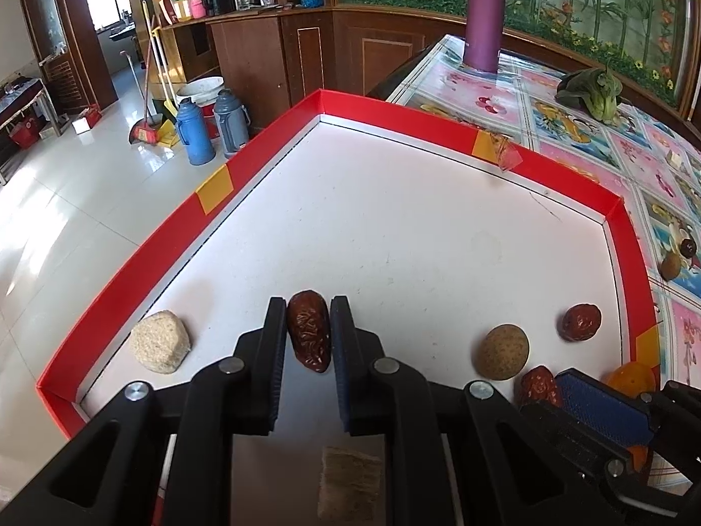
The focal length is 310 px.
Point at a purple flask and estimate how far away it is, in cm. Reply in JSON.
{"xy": [486, 8], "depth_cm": 32.2}
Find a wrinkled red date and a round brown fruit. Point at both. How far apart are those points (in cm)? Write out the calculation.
Wrinkled red date: pixel (308, 336), depth ≈ 11.1 cm
Round brown fruit: pixel (503, 351), depth ≈ 9.5 cm
Gap in the image plane ≈ 7.5 cm
Depth gap = 11.1 − 9.5 = 1.6 cm
Straight-line distance = √(gap in the image plane² + depth gap²) = √(7.5² + 1.6²) = 7.7 cm
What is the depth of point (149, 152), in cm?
181.5
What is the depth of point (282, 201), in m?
0.18
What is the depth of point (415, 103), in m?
0.28
